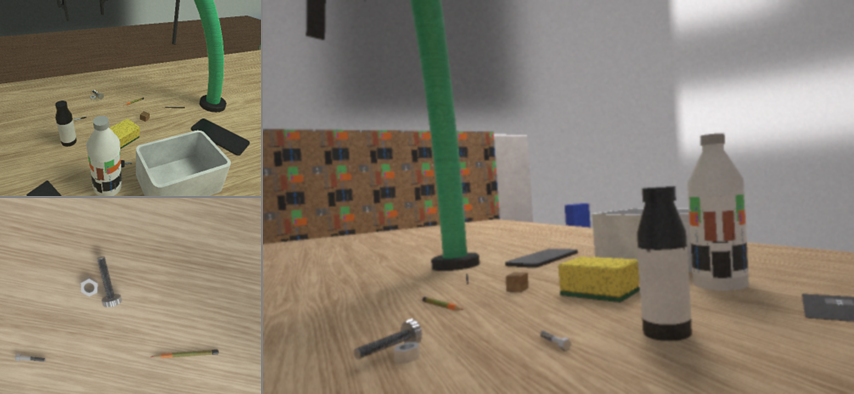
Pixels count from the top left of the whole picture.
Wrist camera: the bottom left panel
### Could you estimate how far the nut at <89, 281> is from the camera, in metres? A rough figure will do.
0.39 metres.

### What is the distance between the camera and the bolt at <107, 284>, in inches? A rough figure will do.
About 15 inches from the camera.

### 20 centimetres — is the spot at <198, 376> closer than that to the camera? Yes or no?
no

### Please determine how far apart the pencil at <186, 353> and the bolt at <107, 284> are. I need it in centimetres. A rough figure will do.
Roughly 14 centimetres.

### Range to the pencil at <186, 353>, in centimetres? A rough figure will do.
Around 44 centimetres.

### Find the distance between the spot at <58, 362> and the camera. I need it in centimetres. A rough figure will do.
Estimated at 44 centimetres.

